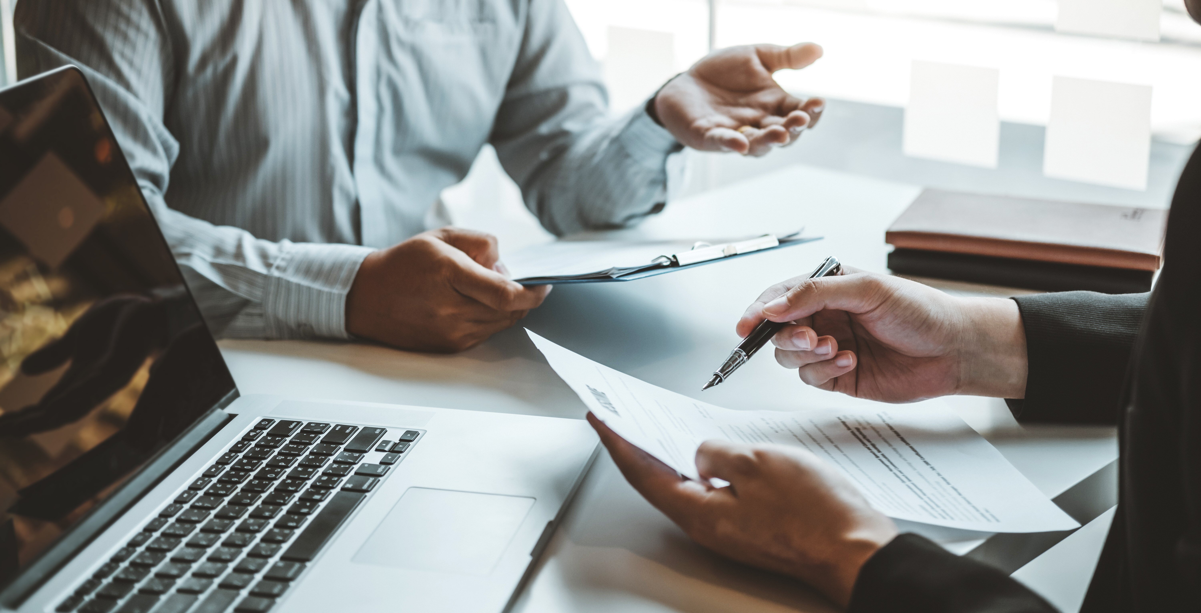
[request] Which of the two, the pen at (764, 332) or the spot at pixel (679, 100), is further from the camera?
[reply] the spot at pixel (679, 100)
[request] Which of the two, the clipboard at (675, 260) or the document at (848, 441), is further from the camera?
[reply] the clipboard
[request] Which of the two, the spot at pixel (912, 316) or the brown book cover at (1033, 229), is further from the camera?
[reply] the brown book cover at (1033, 229)
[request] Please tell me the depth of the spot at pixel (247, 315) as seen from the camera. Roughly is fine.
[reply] 84cm
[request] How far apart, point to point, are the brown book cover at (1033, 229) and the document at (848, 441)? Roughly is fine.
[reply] 39cm
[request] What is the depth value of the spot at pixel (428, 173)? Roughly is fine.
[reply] 115cm
